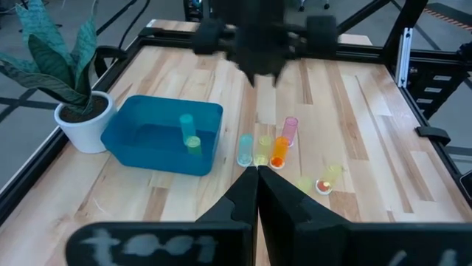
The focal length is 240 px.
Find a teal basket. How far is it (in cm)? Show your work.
Pixel: (141, 136)
Edges: (155, 169), (165, 98)
Span in pixels = sqrt((165 - 155)**2 + (169 - 98)**2) = 72 px
True span ~ 13.4 cm
Distance = focal length * true span / span in pixels = 240 * 13.4 / 72 = 44.7 cm
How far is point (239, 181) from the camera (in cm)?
8.7
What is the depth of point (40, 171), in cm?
40.0
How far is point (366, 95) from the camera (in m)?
0.589
